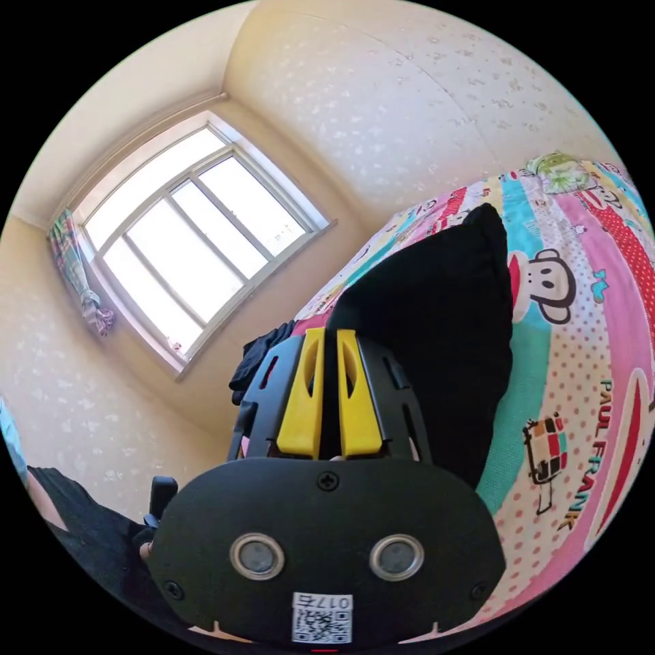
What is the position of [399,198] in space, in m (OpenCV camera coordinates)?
(0.573, -1.089, 1.259)

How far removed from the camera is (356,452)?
58 mm

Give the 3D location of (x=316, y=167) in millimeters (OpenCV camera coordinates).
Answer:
(-118, -1623, 1462)

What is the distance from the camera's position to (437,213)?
2.619 feet

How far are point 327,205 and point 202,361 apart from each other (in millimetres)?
1756

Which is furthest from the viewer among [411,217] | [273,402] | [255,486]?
[411,217]

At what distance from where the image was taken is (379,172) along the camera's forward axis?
1173mm

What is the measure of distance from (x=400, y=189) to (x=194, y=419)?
250.5cm

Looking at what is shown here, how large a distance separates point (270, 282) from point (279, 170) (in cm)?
110.6

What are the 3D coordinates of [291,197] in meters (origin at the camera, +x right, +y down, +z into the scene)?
(-0.362, -1.347, 1.605)

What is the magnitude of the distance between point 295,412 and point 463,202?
113.2 cm

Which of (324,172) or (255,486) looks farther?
(324,172)

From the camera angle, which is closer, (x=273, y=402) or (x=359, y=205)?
(x=273, y=402)

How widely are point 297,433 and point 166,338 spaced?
177.3 centimetres

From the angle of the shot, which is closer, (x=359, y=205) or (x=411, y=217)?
(x=411, y=217)

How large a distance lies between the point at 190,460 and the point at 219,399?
553 millimetres

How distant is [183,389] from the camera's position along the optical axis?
1.26 meters

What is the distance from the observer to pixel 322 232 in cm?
159.5

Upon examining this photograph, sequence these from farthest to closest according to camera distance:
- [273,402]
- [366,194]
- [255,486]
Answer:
[366,194]
[273,402]
[255,486]

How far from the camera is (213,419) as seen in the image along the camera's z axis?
1365 millimetres

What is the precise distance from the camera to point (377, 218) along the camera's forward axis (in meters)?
1.57

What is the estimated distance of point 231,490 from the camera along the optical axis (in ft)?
0.13

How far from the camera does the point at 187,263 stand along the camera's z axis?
1341 mm
